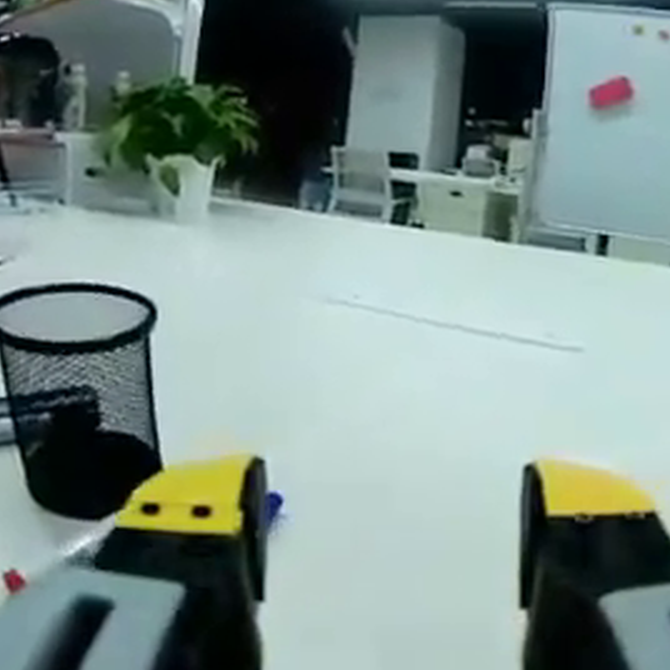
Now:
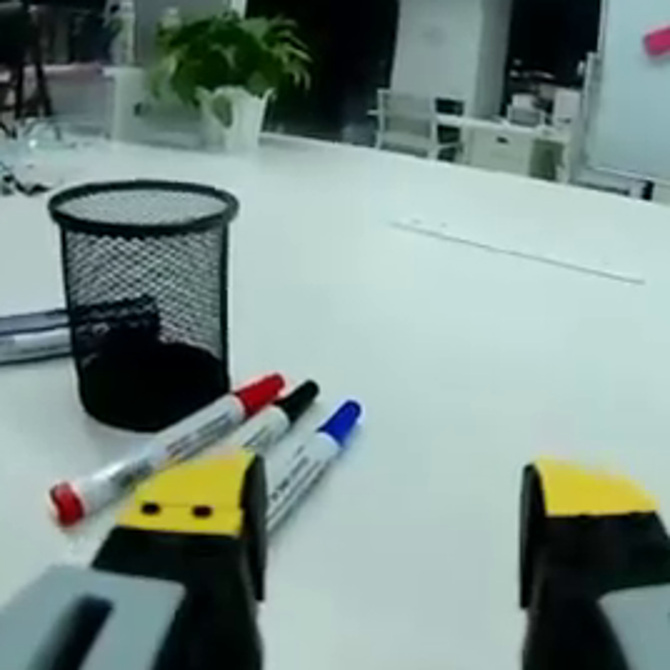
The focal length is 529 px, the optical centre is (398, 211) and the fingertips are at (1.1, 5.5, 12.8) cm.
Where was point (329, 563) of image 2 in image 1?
[285, 625]
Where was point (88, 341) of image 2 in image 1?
[34, 429]
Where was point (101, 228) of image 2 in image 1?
[30, 343]
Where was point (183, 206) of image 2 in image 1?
[107, 312]
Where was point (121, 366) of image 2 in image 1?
[60, 460]
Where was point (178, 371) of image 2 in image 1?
[115, 460]
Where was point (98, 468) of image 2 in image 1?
[45, 554]
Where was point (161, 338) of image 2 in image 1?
[100, 426]
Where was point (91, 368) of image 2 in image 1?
[36, 457]
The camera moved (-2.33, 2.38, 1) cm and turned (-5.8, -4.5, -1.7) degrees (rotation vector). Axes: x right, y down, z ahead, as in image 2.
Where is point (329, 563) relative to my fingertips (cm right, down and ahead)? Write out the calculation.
Match in image 1: (285, 625)
Lens distortion: too large to triangulate
Depth by eye ≈ 15.1 cm
Right of the camera ≈ -2.4 cm
Down from the camera ≈ 12.1 cm
Offset = (right, down, depth) - fingertips = (-2.4, 12.1, 15.1) - (1.1, 5.5, 12.8) = (-3.5, 6.6, 2.3) cm
Between the fingers? no
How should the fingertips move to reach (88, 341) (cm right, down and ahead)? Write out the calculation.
Match in image 1: (34, 429)
Lens distortion: too large to triangulate
Depth by eye ≈ 19.4 cm
Right of the camera ≈ -13.3 cm
Down from the camera ≈ 5.6 cm
Offset = (right, down, depth) - fingertips = (-13.3, 5.6, 19.4) - (1.1, 5.5, 12.8) = (-14.4, 0.1, 6.6) cm
Between the fingers? no
